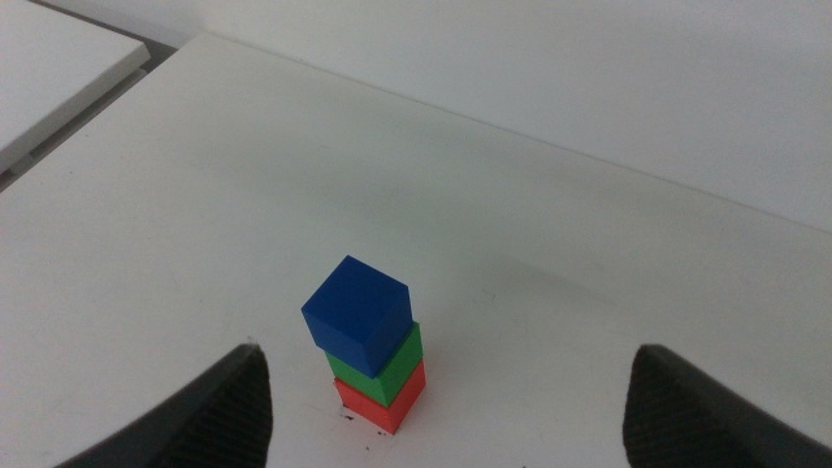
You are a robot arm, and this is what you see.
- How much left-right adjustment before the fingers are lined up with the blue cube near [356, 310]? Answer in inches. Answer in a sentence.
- The arm's lateral step to align the jaws with the blue cube near [356, 310] is 2 inches to the left.
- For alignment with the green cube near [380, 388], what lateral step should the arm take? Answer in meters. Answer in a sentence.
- For the fingers to line up with the green cube near [380, 388], the hand should shift 0.03 meters to the left.
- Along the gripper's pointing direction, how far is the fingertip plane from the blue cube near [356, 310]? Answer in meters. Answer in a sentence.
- The forward offset of the blue cube near [356, 310] from the gripper's fingertips along the gripper's axis is 0.23 meters.
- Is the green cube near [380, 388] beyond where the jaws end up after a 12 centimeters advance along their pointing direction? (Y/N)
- Y
